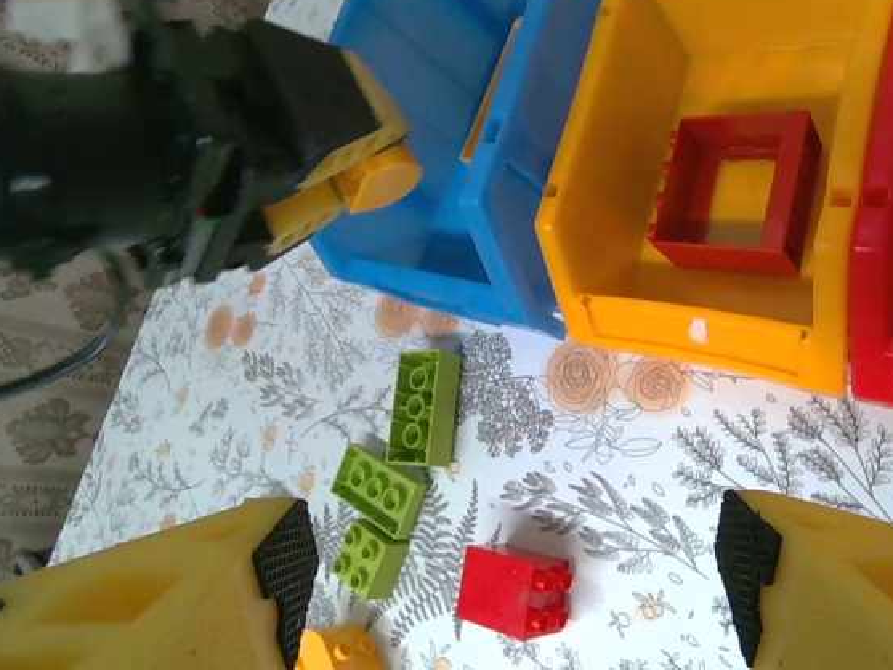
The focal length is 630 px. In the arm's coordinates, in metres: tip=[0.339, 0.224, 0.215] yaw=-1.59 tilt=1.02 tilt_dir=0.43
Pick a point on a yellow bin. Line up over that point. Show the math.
Yellow bin: at (622, 68)
Spot straight below the gripper: (806, 549)
Gap right in the image ~ -0.023 m
Gap up in the image ~ 0.203 m
Image right, in the arm's axes = (cos(yaw), sin(yaw)) = (cos(-1.59), sin(-1.59)) = (-0.019, -1.000)
Image up, in the arm's axes = (-sin(yaw), cos(yaw)) = (1.000, -0.019)
Move = gap right * image right + gap up * image up = -0.023 * (-0.019, -1.000) + 0.203 * (1.000, -0.019) = (0.203, 0.019) m
Target = tip + move = (0.339, 0.224) + (0.203, 0.019) = (0.542, 0.243) m
Distance to move = sqrt(0.203**2 + 0.019**2) = 0.204 m
Lined up to begin with (within 0.02 m)? 0.204 >= 0.02, so no
